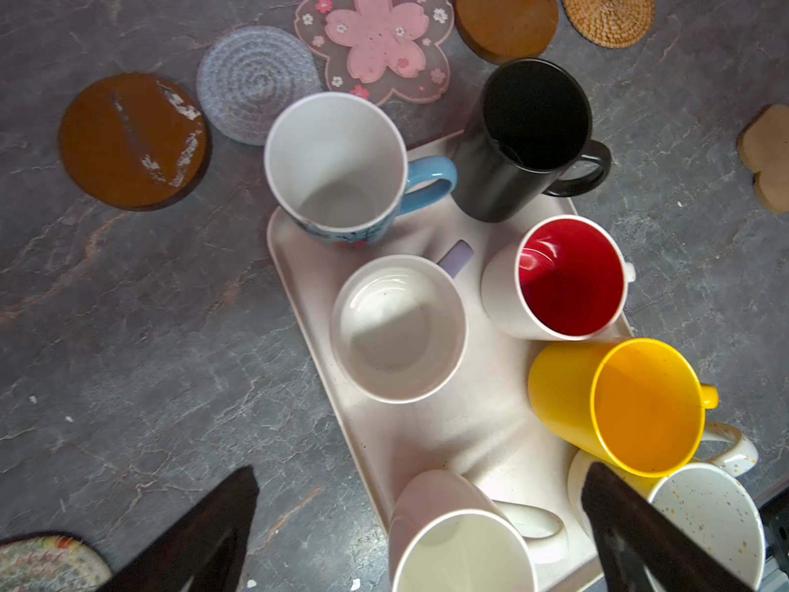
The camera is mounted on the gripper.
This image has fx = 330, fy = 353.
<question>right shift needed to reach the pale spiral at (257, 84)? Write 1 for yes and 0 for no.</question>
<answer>0</answer>
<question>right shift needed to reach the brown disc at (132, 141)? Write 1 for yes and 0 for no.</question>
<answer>0</answer>
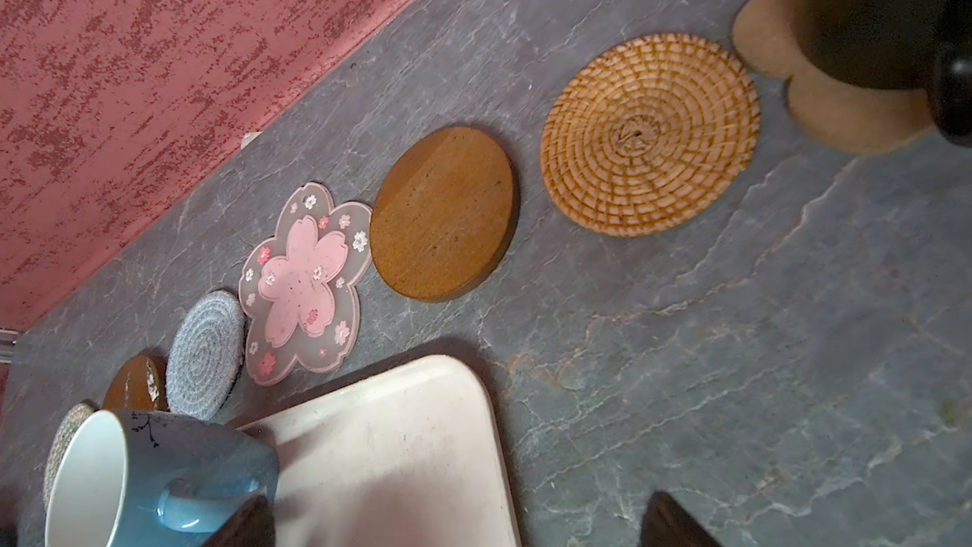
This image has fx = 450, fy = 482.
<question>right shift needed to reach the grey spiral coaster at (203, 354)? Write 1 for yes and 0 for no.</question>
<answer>0</answer>
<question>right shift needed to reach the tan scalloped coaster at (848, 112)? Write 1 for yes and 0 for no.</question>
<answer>1</answer>
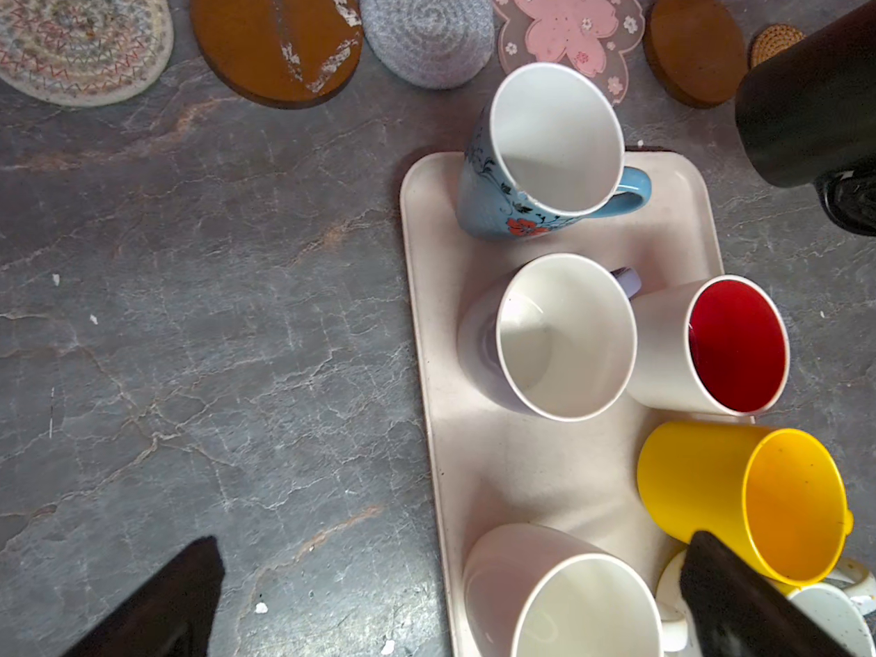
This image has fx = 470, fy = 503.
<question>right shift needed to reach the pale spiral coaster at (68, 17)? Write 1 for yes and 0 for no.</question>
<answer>0</answer>
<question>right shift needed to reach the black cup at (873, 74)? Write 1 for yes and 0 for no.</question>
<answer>1</answer>
